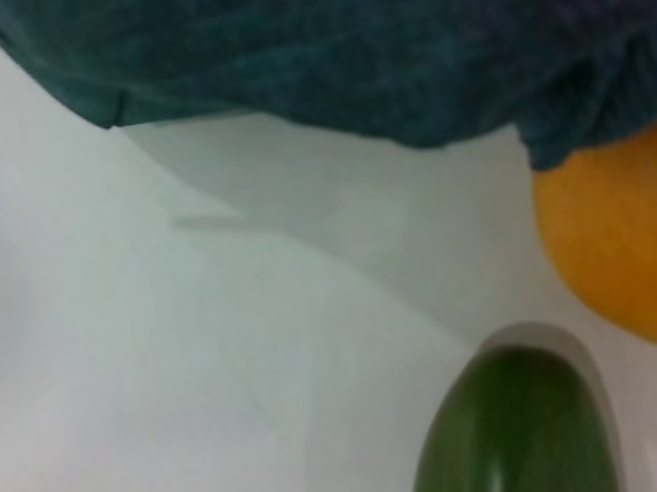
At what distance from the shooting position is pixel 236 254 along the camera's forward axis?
220mm

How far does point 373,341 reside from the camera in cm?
21.4

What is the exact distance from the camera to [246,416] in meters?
0.21

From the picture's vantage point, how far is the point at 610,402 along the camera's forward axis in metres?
0.21

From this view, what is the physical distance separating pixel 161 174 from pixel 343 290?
5.5 cm

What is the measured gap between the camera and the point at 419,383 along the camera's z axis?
21.2 cm

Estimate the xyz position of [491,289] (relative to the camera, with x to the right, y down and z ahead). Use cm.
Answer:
(3.9, 1.0, 21.3)

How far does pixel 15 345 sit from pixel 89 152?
52 millimetres

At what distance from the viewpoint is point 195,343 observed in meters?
0.22

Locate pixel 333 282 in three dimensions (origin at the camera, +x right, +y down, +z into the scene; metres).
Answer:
(0.001, 0.009, 0.217)

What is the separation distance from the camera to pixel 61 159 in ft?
0.74

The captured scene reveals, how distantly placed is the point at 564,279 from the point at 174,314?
93 mm

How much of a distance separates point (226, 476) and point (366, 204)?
0.07m

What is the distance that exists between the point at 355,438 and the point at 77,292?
0.08 metres

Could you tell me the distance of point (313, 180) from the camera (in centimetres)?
22.1

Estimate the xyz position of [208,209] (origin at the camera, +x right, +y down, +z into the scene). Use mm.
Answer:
(-30, -9, 222)

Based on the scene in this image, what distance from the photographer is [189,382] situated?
0.22m

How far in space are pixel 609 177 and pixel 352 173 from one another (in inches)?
2.76
